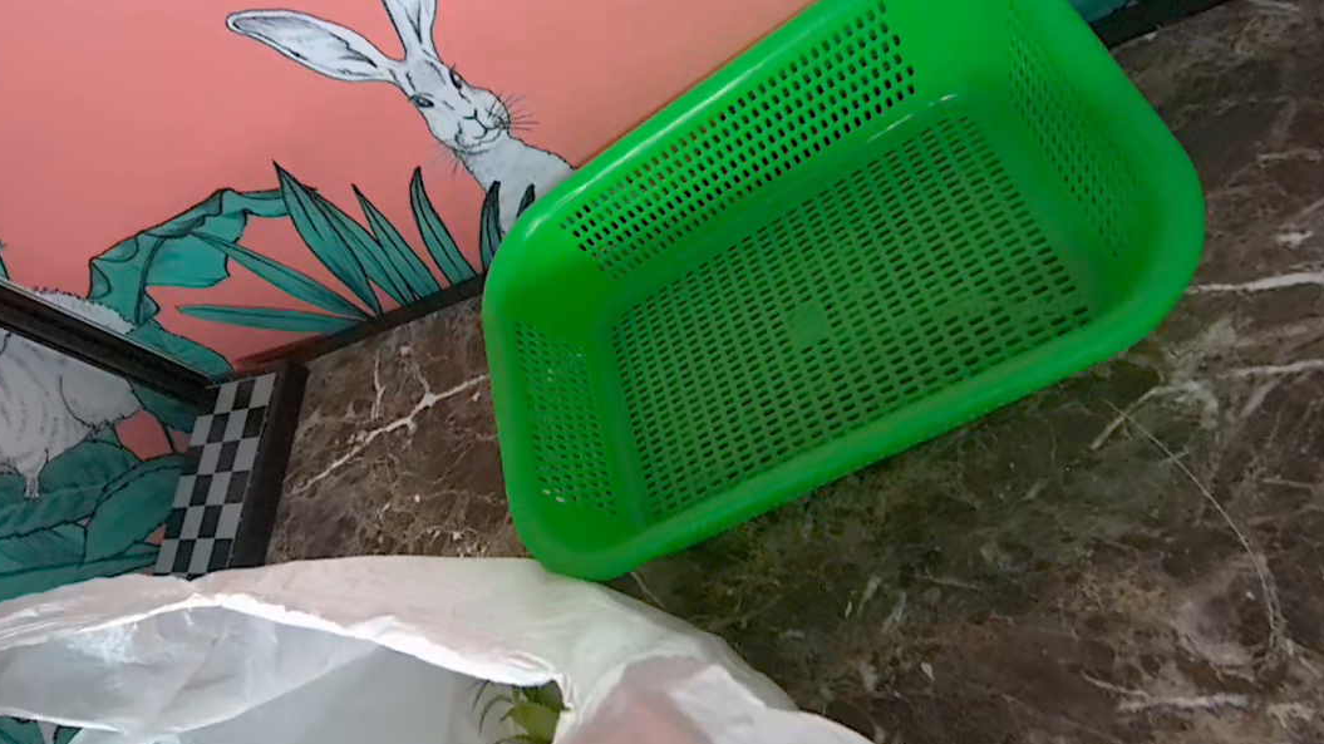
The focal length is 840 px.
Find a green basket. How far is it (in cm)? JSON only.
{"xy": [905, 222], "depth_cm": 53.6}
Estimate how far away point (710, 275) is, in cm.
61.3
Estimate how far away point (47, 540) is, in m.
0.84
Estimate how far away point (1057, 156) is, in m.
0.48
